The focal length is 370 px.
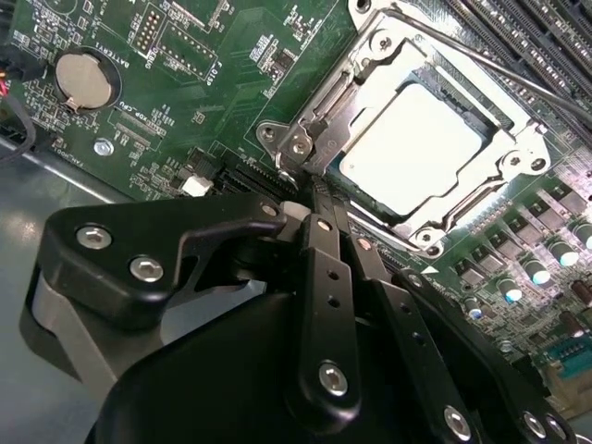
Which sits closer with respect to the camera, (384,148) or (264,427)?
(264,427)

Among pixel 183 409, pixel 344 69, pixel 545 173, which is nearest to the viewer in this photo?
pixel 183 409

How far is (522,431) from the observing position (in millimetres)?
73

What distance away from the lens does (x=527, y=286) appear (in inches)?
7.13

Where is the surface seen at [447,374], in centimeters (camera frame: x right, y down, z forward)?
(3.2, 3.2, 7.6)

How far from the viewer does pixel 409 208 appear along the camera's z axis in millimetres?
153

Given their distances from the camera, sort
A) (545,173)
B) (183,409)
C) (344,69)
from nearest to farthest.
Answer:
(183,409) → (344,69) → (545,173)

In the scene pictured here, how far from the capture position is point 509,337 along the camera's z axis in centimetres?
20.2

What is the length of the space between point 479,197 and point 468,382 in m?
0.086

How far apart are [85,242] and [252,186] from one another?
0.092 metres

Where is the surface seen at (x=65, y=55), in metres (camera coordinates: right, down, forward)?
(-0.081, -0.058, 0.128)

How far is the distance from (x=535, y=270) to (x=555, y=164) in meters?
0.051

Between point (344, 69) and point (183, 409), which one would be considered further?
point (344, 69)

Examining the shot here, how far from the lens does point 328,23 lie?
124mm

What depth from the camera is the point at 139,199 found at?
0.545ft

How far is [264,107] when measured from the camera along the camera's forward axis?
0.462 feet

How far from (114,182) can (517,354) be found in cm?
23.3

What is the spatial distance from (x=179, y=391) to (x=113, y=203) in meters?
0.126

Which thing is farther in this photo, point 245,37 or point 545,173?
point 545,173

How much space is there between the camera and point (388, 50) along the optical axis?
0.122m

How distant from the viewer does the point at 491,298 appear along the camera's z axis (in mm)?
187

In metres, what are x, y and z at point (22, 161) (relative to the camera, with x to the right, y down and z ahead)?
(-0.110, -0.024, 0.146)

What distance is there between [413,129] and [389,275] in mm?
55
